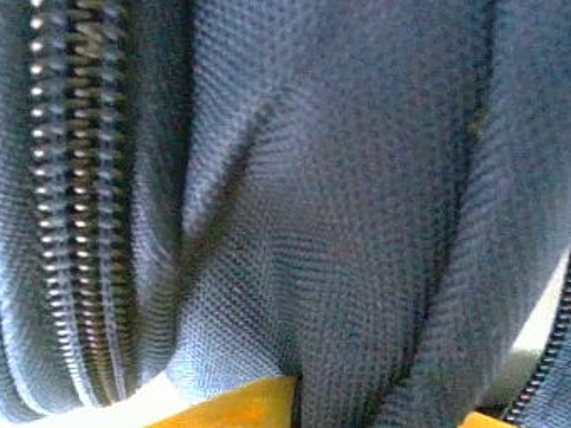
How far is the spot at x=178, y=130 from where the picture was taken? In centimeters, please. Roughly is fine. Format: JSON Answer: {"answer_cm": 7}
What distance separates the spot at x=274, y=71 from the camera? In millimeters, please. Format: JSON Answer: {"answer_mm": 64}
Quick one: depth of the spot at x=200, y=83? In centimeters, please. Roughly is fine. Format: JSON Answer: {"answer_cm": 7}
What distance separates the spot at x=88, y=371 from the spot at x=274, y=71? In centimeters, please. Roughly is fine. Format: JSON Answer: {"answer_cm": 5}
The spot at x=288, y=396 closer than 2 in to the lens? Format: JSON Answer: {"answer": false}
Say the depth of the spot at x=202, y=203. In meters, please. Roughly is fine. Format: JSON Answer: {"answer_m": 0.08}
